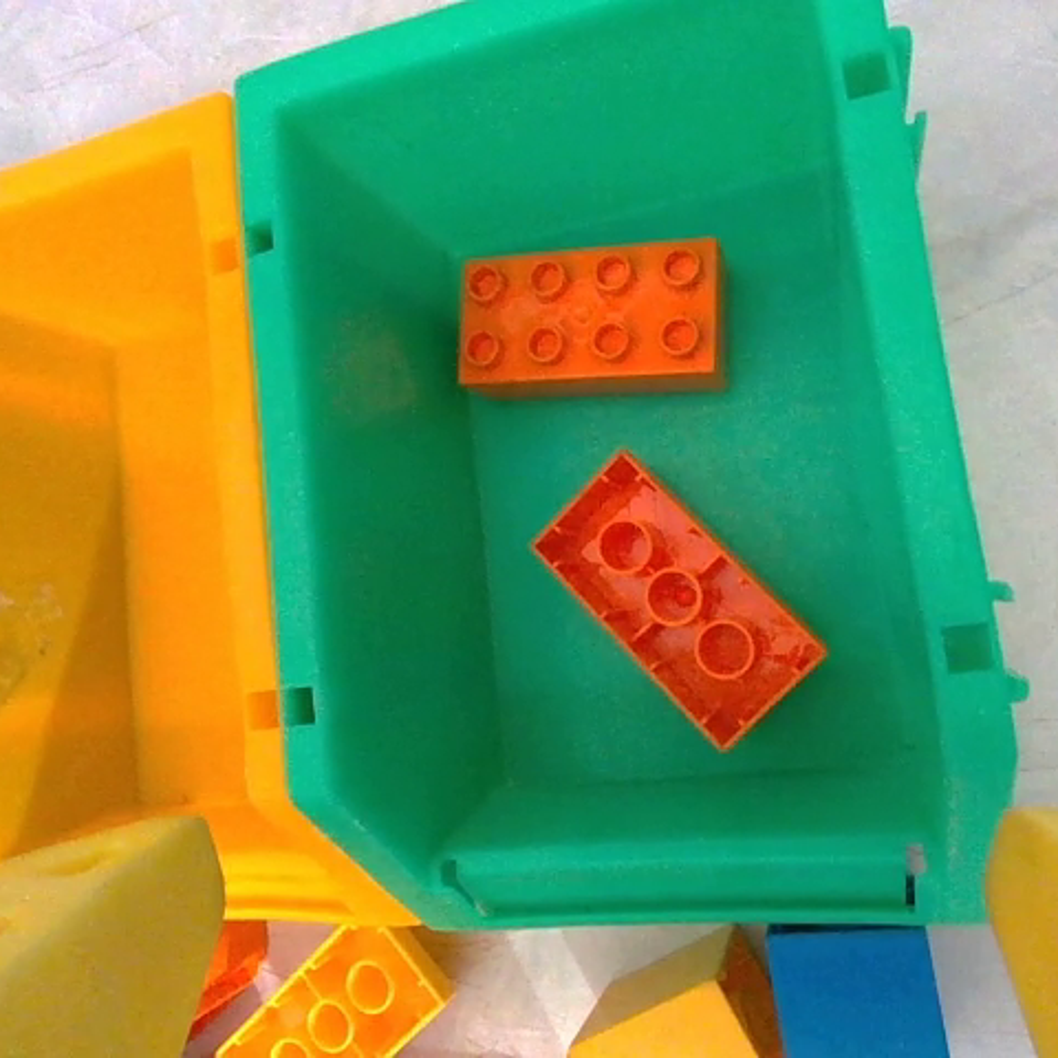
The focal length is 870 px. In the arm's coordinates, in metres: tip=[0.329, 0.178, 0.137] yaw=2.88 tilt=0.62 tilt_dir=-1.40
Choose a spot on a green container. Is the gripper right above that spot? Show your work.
Green container: pixel (895, 331)
Going straight down, the gripper lands at: (730, 738)
Gap right in the picture ≈ 0.035 m
Gap up in the picture ≈ 0.068 m
Picture right, in the arm's axes = (cos(yaw), sin(yaw)) = (cos(2.88), sin(2.88)) = (-0.966, 0.259)
Picture up, in the arm's axes = (-sin(yaw), cos(yaw)) = (-0.259, -0.966)
Move = gap right · picture right + gap up · picture up = 0.035 · (-0.966, 0.259) + 0.068 · (-0.259, -0.966) = (-0.051, -0.057) m
Target = tip + move = (0.329, 0.178) + (-0.051, -0.057) = (0.278, 0.121) m
Length of the move = √((-0.051)² + (-0.057)²) = 0.076 m
Lined up (within 0.02 m)? 0.076 ≥ 0.02, so no
